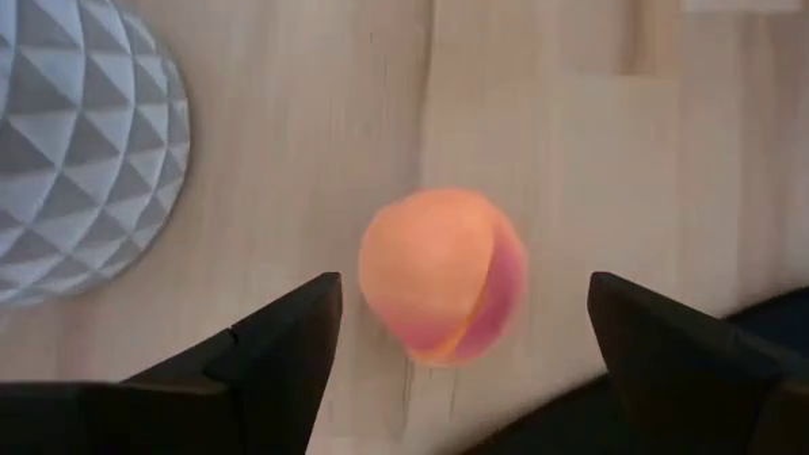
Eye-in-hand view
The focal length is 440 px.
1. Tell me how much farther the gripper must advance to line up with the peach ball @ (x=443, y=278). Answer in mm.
13mm
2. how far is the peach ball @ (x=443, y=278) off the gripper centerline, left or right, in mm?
left: 7mm
